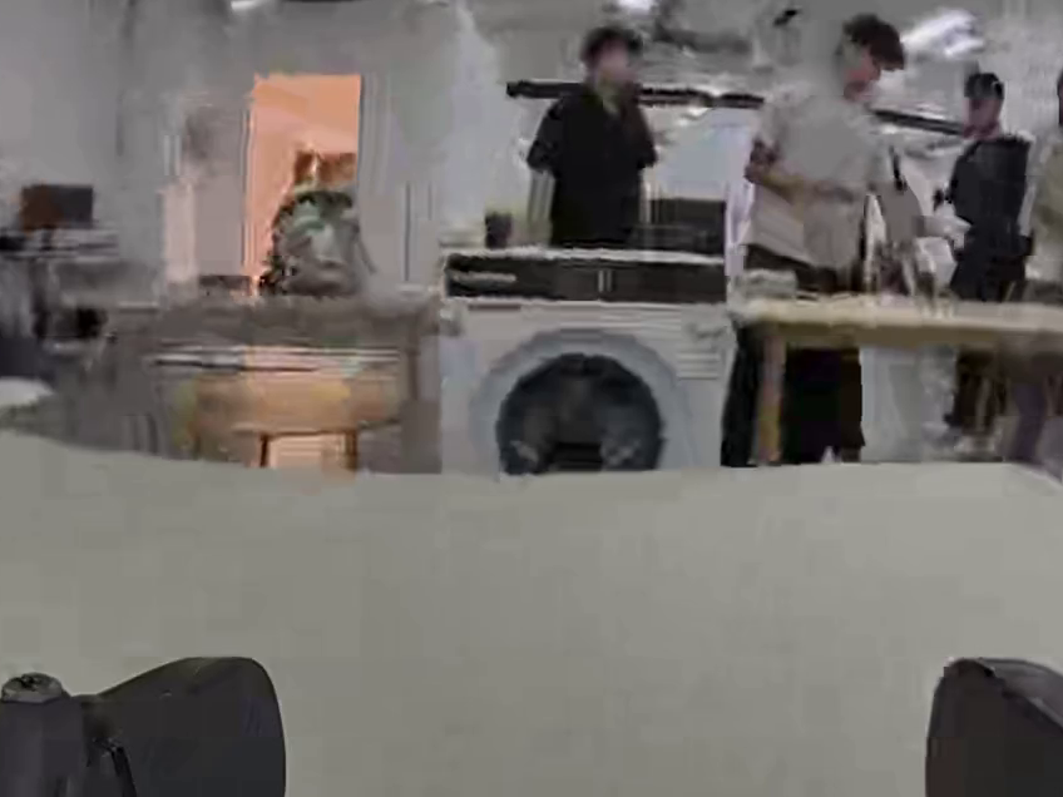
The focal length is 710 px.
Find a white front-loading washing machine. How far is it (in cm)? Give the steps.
Position in the image: (582, 359)
Endpoints: (441, 362), (728, 362)
Apparent span = 728 - 441 = 287 px
Actual span ≈ 58.3 cm
Depth = focal length * actual span / apparent span = 710 * 58.3 / 287 = 144.2 cm
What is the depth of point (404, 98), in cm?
605.4
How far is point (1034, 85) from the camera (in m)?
5.527
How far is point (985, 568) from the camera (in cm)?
63.5
